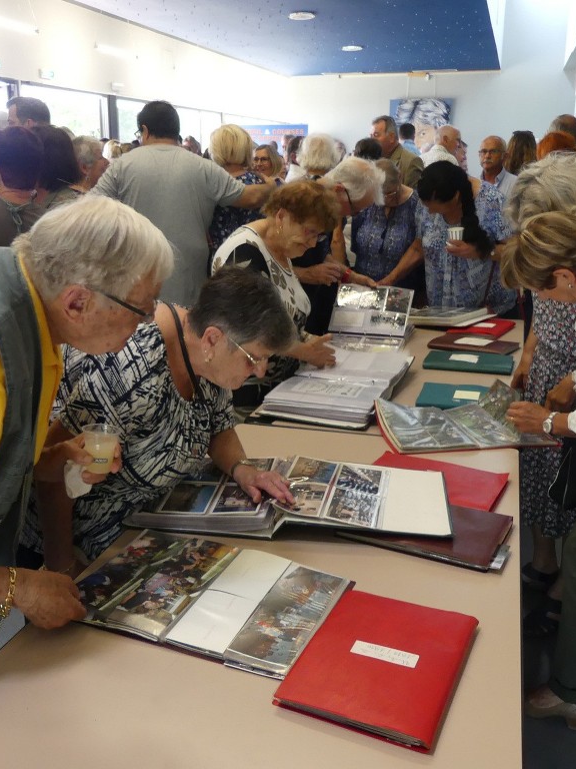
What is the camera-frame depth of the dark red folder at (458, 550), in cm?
137.3
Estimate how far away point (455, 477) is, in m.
1.630
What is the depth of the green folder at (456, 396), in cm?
219.9
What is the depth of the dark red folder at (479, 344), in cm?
269.9
